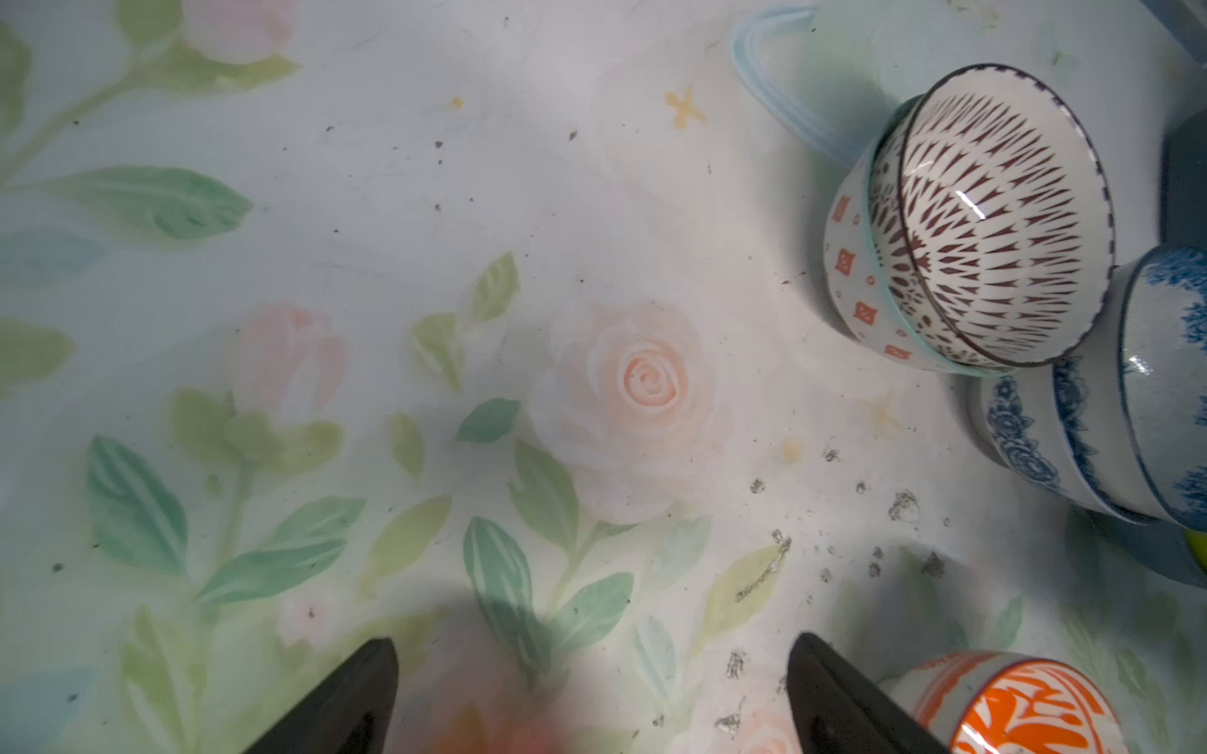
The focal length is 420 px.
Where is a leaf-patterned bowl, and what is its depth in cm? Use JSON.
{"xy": [991, 202], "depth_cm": 20.3}
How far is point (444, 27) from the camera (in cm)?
18.5
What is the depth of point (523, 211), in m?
0.187
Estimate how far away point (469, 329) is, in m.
0.176
